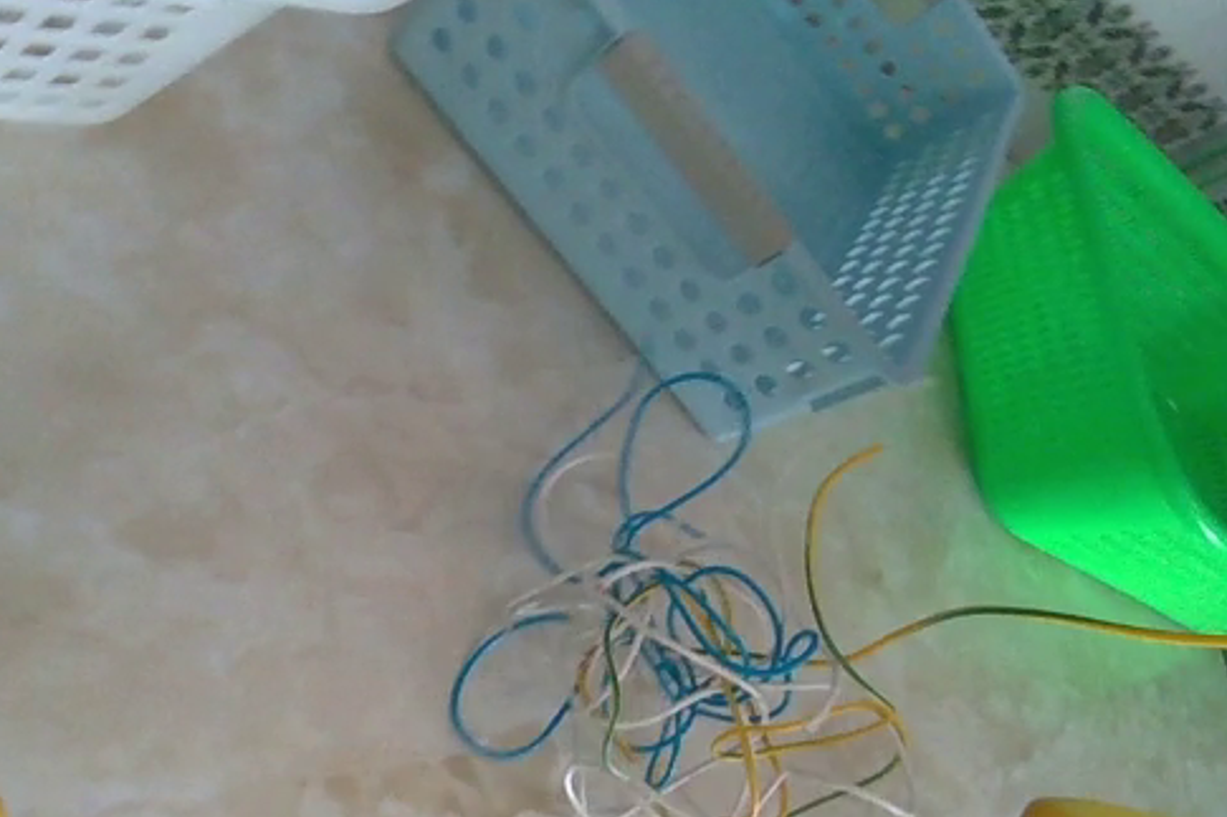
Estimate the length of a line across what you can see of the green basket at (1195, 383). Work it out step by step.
Real size ≈ 25.8 cm
Edge pixels: (1139, 135), (1139, 598)
Apparent size = 598 - 135 = 463 px
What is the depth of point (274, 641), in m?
0.253
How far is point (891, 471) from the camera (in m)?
0.464
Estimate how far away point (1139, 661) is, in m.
0.560
